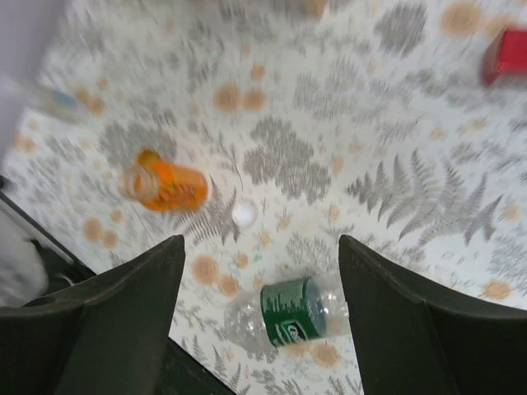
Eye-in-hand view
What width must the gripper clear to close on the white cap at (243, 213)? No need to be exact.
Approximately 3 centimetres
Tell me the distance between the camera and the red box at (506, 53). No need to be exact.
Approximately 29 centimetres
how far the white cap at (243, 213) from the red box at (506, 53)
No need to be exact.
Approximately 32 centimetres
